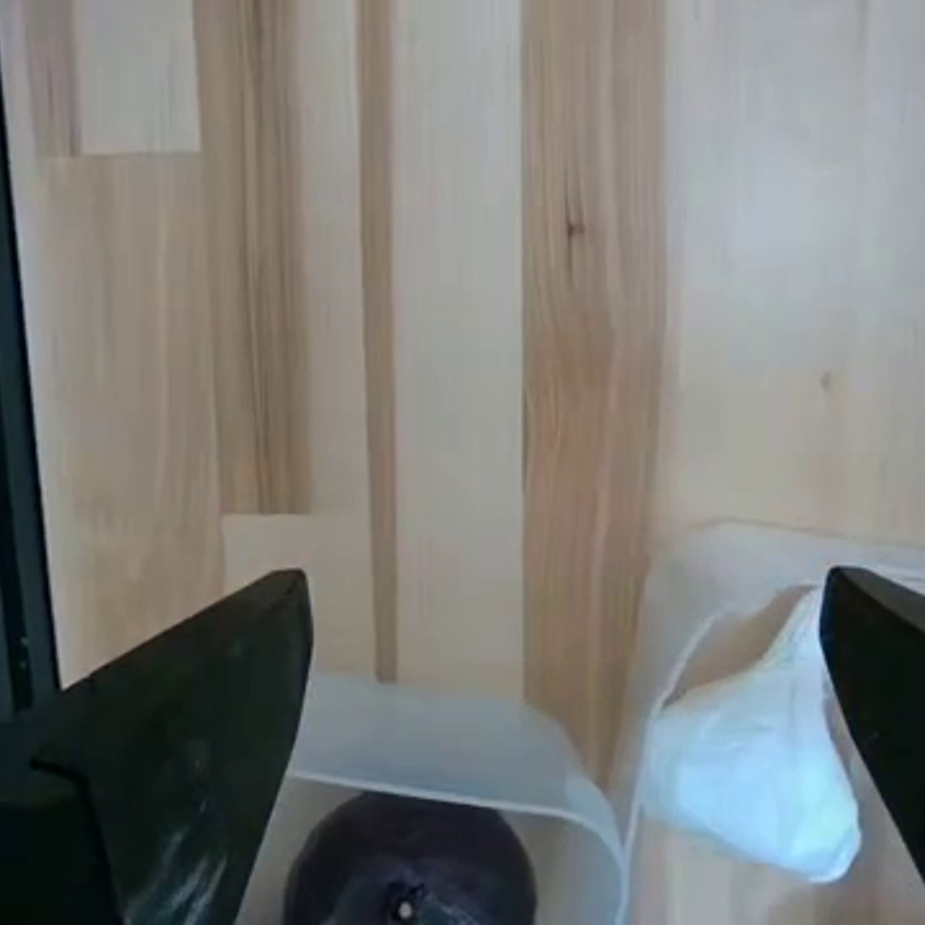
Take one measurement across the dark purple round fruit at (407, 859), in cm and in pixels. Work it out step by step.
True size ≈ 6.1 cm
Opposite edges: (299, 859), (528, 859)
Size in the image = 528 - 299 = 229 px
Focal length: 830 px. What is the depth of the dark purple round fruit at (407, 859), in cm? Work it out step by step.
Depth = focal length · true size / size in the image = 830 · 6.1 / 229 = 22.1 cm
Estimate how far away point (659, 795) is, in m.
0.200
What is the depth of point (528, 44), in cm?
21.8
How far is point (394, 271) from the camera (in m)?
0.229
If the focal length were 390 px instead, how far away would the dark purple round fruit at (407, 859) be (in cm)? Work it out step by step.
Depth = focal length · true size / size in the image = 390 · 6.1 / 229 = 10.4 cm
